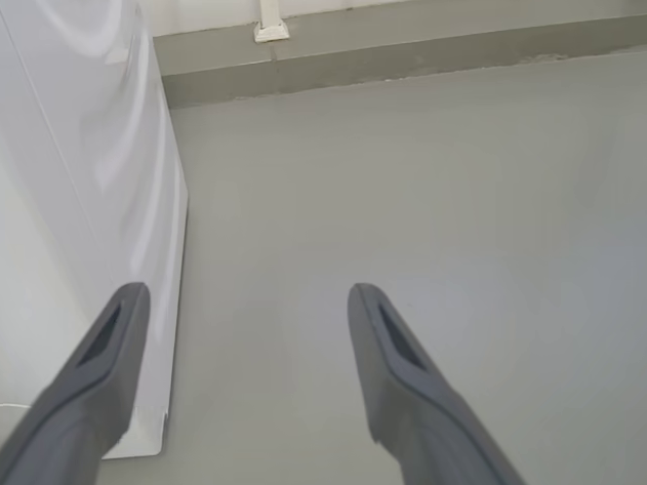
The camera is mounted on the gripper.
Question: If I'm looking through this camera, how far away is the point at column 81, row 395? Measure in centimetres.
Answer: 6.5 centimetres

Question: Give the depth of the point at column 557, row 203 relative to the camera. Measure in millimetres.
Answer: 693 millimetres

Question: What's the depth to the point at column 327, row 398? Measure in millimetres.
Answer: 493 millimetres

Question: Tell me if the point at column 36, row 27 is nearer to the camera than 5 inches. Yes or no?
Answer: no

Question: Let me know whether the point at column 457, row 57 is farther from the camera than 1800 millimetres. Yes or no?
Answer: no

